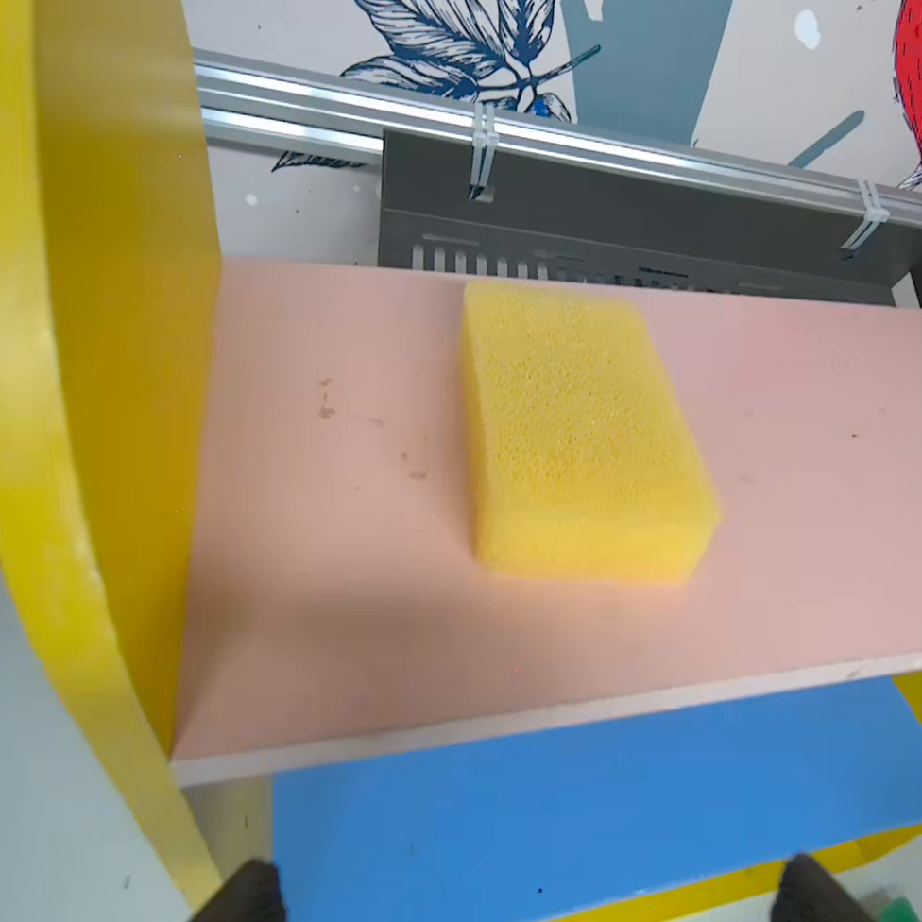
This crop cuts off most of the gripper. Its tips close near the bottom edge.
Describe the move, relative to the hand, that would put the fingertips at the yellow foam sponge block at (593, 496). right: 1 inch / up: 1 inch / forward: 4 inches
